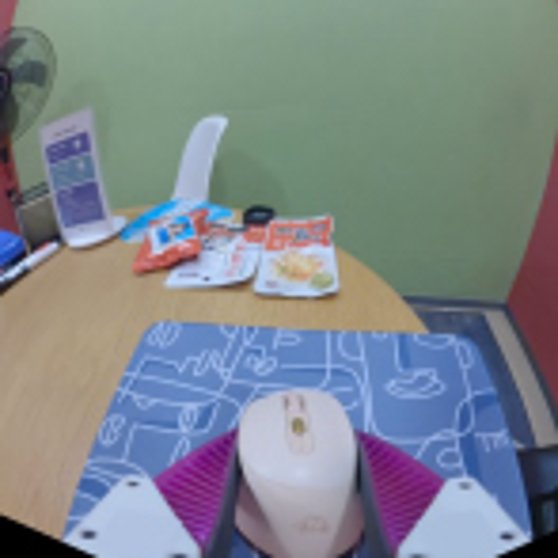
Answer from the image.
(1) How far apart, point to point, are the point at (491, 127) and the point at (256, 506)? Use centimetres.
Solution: About 133.1 centimetres.
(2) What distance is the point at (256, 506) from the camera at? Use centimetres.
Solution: About 11.9 centimetres.
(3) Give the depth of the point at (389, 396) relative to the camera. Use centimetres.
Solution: About 22.2 centimetres.
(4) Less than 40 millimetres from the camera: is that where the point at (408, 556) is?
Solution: No.
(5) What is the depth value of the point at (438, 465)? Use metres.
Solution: About 0.173 metres.
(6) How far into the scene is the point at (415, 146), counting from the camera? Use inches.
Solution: About 41.5 inches.
